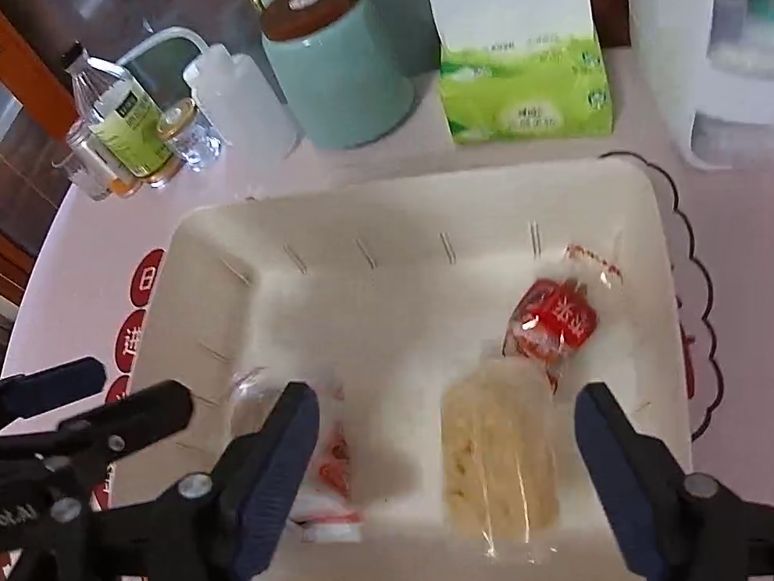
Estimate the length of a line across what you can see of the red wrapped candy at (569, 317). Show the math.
Real span ≈ 4.6 cm
Opposite edges: (529, 289), (592, 333)
Span in the image = √((592 - 529)² + (333 - 289)²) = 77 px
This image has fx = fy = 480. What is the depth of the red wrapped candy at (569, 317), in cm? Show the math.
Depth = focal length · real span / span in the image = 480 · 4.6 / 77 = 28.7 cm
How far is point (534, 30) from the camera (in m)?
0.333
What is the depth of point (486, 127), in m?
0.357
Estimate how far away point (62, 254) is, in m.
0.480
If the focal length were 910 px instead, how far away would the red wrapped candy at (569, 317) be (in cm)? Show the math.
Depth = focal length · real span / span in the image = 910 · 4.6 / 77 = 54.4 cm
